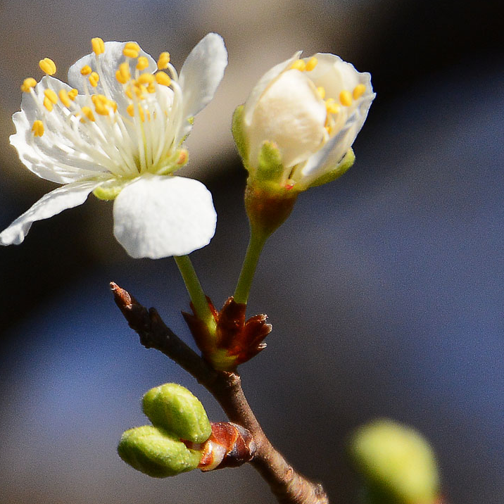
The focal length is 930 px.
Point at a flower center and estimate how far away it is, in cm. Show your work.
Location: (114, 112)
Opposite edges: (21, 89), (181, 127)
Size in the image = √((181 − 21)² + (127 − 89)²) = 164 px
True size ≈ 1.1 cm
Distance = focal length × true size ÷ size in the image = 930 × 1.1 ÷ 164 = 6.2 cm
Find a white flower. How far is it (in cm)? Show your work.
Location: (120, 143)
Opposite edges: (99, 39), (143, 255)
Size in the image = √((143 − 99)² + (255 − 39)²) = 220 px
True size ≈ 1.5 cm
Distance = focal length × true size ÷ size in the image = 930 × 1.5 ÷ 220 = 6.3 cm
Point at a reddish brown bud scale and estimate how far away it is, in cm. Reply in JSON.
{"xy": [229, 335], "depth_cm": 5.9}
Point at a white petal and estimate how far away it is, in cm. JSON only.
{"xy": [163, 216], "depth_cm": 5.5}
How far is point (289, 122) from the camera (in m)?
0.057
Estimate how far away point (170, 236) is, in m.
0.055
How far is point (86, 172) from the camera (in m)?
0.066
